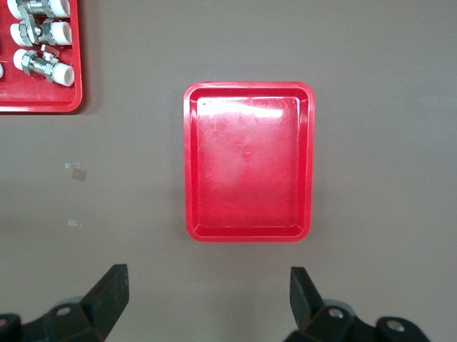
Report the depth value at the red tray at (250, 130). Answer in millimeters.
The estimated depth of the red tray at (250, 130) from the camera is 587 millimeters.
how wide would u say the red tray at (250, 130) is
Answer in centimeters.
The true width of the red tray at (250, 130) is 26.2 centimeters.
